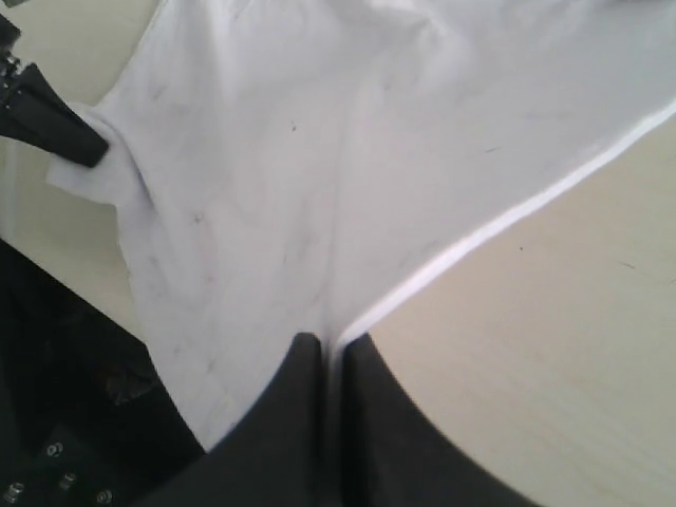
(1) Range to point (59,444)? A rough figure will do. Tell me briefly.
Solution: Roughly 0.34 metres.
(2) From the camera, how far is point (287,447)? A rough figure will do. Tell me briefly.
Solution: Roughly 0.07 metres from the viewpoint.
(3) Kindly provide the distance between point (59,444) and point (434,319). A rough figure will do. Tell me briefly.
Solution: 0.25 metres or so.
